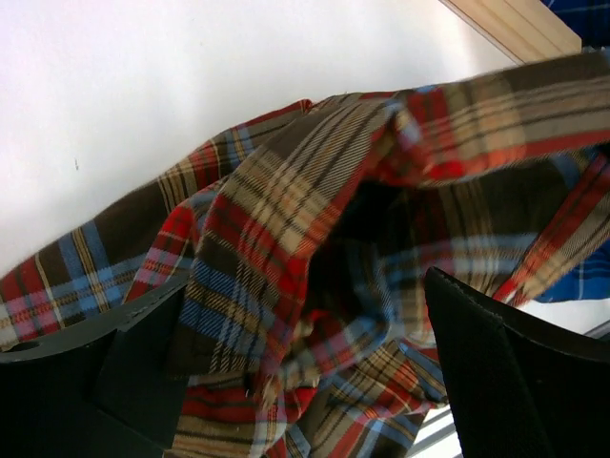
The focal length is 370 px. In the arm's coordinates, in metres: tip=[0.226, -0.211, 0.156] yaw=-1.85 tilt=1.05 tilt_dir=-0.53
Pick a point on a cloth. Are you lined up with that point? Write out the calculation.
Cloth: pixel (386, 210)
Going straight down, the gripper lands at: (239, 277)
Error right in the picture: about 0.057 m
Error up in the picture: about 0.036 m
Picture right, in the arm's axes = (cos(yaw), sin(yaw)) = (cos(-1.85), sin(-1.85)) = (-0.276, -0.961)
Picture up, in the arm's axes = (-sin(yaw), cos(yaw)) = (0.961, -0.276)
Move = error right * picture right + error up * picture up = 0.057 * (-0.276, -0.961) + 0.036 * (0.961, -0.276) = (0.019, -0.065) m
Target = tip + move = (0.226, -0.211) + (0.019, -0.065) = (0.245, -0.276) m
Length of the move = sqrt(0.019^2 + (-0.065)^2) = 0.068 m
Lined up (within 0.02 m)? 0.068 >= 0.02, so no
